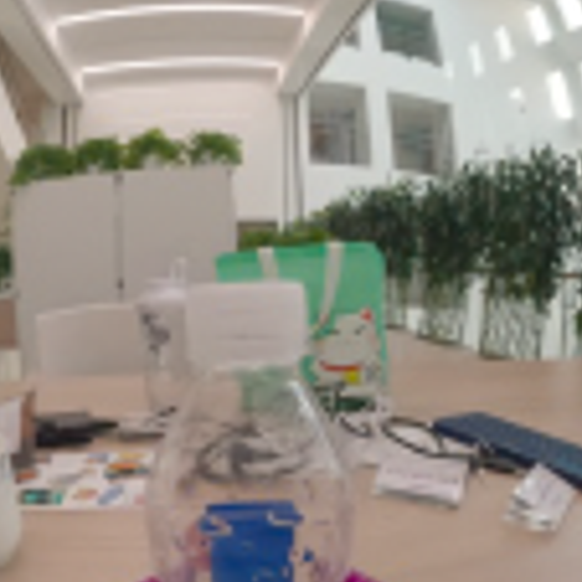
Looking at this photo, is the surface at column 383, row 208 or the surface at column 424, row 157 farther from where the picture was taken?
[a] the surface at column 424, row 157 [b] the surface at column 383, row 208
a
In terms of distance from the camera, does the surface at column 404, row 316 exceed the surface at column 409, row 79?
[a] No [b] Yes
a
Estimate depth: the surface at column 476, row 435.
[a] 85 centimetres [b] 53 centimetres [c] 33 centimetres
b
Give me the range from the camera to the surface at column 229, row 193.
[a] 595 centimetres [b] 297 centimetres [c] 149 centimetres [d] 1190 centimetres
b
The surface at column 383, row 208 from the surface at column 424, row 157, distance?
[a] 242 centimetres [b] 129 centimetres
a
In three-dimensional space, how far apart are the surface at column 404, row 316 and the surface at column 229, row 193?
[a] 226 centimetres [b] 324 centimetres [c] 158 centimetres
a
